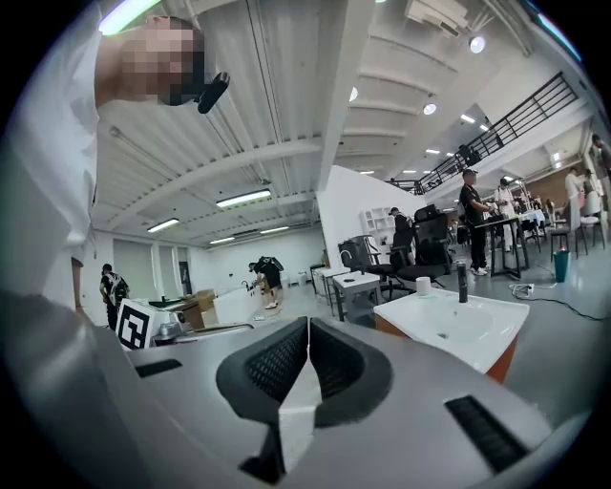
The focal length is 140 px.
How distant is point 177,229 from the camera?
3.81m

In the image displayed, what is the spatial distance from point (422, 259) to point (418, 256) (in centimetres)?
6.6

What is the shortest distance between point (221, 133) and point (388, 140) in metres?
8.48

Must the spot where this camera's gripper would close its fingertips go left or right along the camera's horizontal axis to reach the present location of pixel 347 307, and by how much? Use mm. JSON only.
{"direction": "right", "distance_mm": 416}

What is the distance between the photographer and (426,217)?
60.93 inches

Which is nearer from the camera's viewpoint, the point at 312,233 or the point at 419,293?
the point at 419,293

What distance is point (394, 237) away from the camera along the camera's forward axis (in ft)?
7.49

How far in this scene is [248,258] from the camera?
5552 mm

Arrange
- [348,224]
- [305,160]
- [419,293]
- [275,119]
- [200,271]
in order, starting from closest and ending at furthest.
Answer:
1. [419,293]
2. [275,119]
3. [305,160]
4. [348,224]
5. [200,271]

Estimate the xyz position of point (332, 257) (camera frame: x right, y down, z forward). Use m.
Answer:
(0.554, 0.283, 3.458)

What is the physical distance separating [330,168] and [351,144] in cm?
592.2

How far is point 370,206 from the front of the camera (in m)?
4.31

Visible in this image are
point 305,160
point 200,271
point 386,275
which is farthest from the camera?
point 200,271

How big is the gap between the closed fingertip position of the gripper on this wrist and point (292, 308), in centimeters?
361.7

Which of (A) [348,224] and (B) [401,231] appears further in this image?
(A) [348,224]

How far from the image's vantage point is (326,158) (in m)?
2.20

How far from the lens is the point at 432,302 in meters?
0.58

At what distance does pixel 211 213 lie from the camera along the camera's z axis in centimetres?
372.6

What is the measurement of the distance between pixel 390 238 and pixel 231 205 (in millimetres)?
4880

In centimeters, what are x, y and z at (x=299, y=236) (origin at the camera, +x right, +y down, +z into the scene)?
(-42.0, -37.4, 569.9)

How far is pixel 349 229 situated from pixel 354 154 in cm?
569.5

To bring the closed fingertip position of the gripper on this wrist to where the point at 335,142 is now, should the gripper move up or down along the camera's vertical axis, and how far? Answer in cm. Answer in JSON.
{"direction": "up", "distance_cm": 158.1}

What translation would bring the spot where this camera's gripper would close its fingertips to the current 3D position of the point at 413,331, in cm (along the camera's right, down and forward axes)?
(40.8, 27.9, 32.9)

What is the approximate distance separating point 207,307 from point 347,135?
366.92 inches

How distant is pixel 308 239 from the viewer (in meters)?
5.72

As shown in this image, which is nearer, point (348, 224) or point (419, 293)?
point (419, 293)

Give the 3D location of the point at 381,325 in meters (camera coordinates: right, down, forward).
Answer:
(0.380, 0.423, 0.665)
